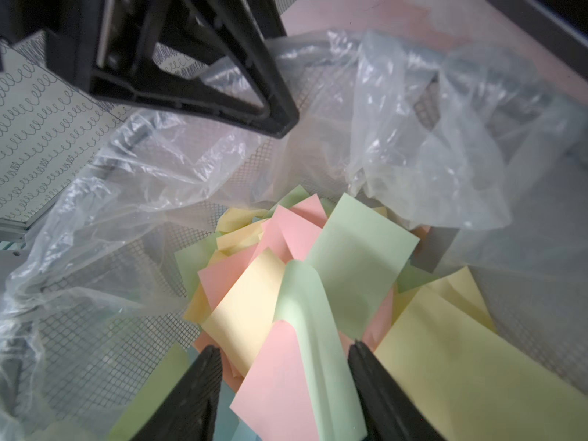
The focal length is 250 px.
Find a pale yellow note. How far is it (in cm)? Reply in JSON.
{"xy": [237, 241], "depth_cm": 19.6}
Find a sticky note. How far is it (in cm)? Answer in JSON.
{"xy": [362, 250], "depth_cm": 15.0}
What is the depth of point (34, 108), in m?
0.408
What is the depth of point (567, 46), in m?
0.145
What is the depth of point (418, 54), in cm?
7.8
